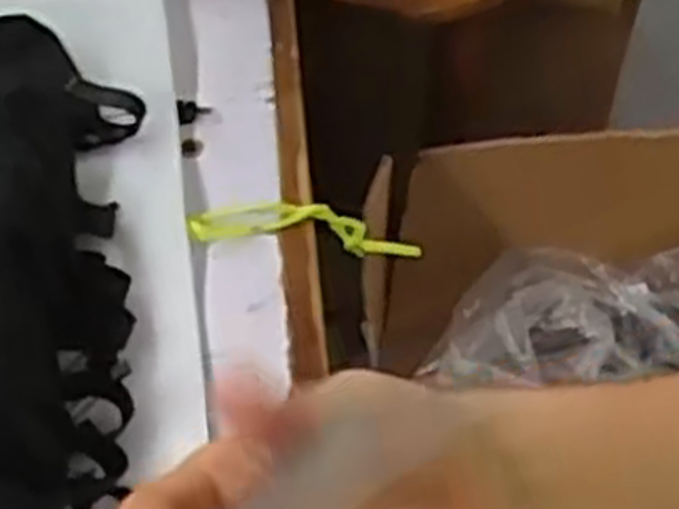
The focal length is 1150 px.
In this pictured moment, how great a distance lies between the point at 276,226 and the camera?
65.4 centimetres

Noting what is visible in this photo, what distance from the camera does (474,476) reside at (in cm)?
32.9

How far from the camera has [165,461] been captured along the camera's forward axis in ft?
1.67

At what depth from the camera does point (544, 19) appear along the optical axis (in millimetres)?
1574

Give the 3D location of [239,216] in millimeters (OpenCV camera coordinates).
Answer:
(-57, -20, 650)

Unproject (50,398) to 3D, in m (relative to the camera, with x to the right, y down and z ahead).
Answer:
(-0.121, 0.061, 0.475)

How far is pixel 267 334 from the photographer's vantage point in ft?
1.94

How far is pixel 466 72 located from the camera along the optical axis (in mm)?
1497

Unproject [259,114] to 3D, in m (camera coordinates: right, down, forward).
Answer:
(-0.052, -0.088, 0.749)

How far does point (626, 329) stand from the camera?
108.7cm

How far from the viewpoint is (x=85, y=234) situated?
0.60m

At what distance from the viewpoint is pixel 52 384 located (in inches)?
19.18
